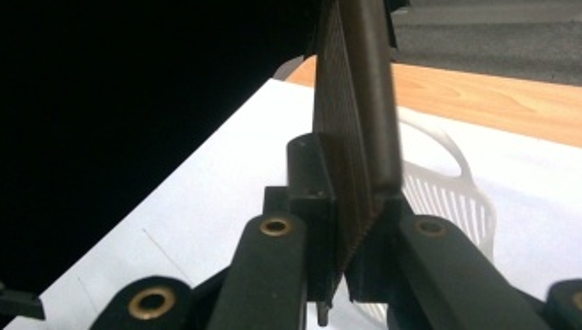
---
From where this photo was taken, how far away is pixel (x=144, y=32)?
1040 mm

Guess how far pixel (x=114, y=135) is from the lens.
1068 mm

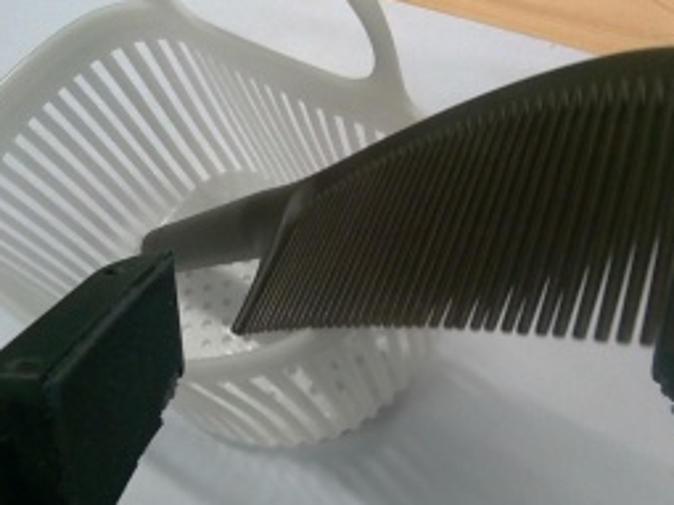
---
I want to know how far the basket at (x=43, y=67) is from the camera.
182 mm

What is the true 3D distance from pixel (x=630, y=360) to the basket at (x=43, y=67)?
209 mm

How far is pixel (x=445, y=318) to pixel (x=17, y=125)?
155 mm

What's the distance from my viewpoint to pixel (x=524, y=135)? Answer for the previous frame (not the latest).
356 mm

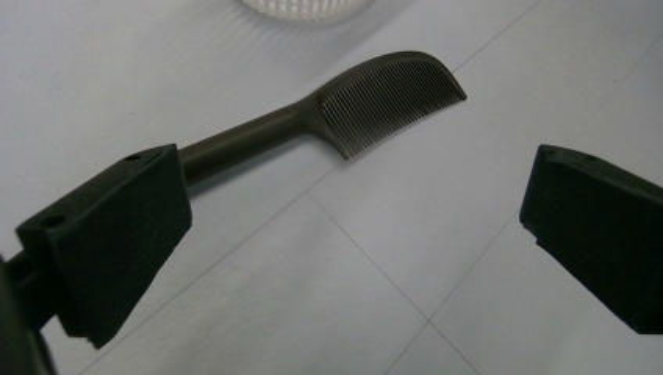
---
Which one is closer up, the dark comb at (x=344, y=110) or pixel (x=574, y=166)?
pixel (x=574, y=166)

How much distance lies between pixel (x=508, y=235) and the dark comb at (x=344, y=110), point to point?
120 mm

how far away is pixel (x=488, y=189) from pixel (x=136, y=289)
192 mm

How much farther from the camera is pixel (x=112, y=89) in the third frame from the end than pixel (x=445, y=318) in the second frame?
937 mm

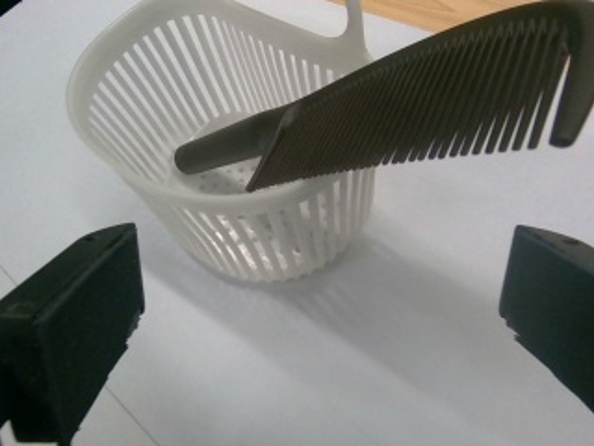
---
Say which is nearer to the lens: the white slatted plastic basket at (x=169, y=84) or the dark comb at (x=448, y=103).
the dark comb

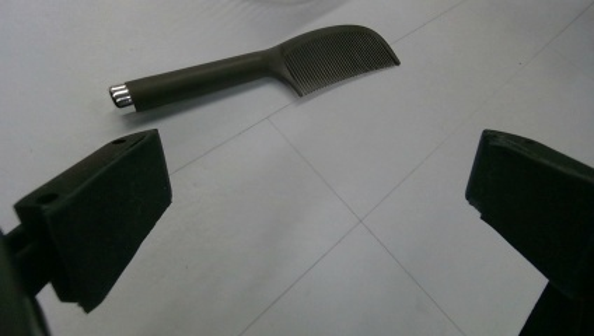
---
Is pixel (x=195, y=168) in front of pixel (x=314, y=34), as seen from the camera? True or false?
true

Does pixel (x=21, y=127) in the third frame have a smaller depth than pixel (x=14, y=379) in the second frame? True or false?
false

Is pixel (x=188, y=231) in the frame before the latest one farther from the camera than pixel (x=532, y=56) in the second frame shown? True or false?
false

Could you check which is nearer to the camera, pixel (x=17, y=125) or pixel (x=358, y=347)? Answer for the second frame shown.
pixel (x=358, y=347)

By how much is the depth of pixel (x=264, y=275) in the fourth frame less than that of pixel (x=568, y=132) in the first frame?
165 mm

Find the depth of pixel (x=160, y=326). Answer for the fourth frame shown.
211 mm

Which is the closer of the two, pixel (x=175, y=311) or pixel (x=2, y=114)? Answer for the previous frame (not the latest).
pixel (x=175, y=311)

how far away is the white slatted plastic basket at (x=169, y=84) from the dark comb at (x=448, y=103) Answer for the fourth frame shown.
171 mm

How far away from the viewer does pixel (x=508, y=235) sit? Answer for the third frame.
195 mm

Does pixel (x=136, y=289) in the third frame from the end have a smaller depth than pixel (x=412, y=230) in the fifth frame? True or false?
true

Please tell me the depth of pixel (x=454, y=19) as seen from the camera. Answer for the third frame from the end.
257 mm

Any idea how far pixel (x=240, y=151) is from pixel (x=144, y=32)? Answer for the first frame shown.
696 mm

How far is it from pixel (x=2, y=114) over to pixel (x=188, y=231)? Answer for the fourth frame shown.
263 mm

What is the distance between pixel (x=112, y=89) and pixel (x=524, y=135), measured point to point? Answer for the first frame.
985 mm

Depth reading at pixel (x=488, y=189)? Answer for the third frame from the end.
204 mm

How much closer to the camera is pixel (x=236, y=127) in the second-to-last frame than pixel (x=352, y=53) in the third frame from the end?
45 mm

